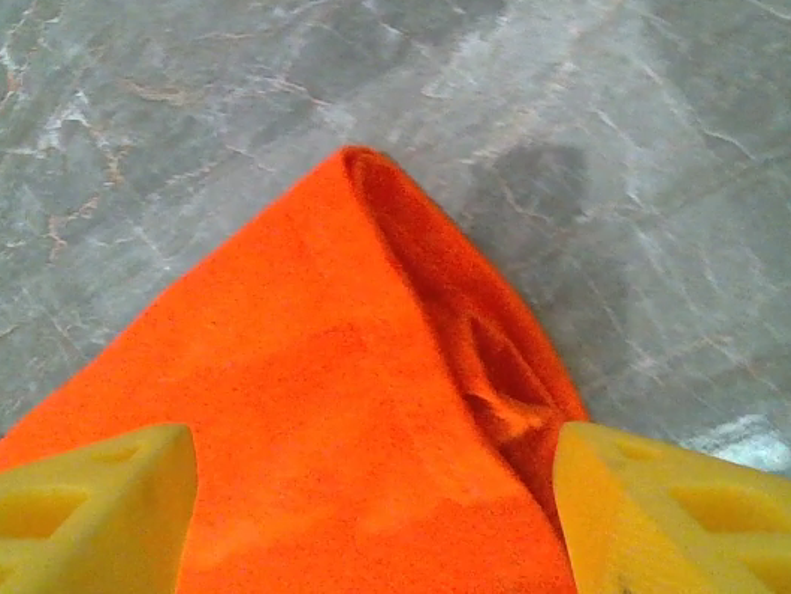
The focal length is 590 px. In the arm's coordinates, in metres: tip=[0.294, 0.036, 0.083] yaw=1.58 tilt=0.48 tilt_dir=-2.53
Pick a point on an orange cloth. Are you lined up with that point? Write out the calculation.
Orange cloth: pixel (371, 391)
Where the gripper would land: (431, 364)
Gap right in the image ≈ -0.017 m
Gap up in the image ≈ -0.011 m
Image right, in the arm's axes = (cos(yaw), sin(yaw)) = (cos(1.58), sin(1.58)) = (-0.009, 1.000)
Image up, in the arm's axes = (-sin(yaw), cos(yaw)) = (-1.000, -0.009)
Move = gap right * image right + gap up * image up = -0.017 * (-0.009, 1.000) + (-0.011) * (-1.000, -0.009) = (0.011, -0.017) m
Goal = tip + move = (0.294, 0.036) + (0.011, -0.017) = (0.305, 0.019) m
Distance to move = sqrt(0.011^2 + (-0.017)^2) = 0.02025 m
Lined up (within 0.02 m)? 0.02025 >= 0.02, so no
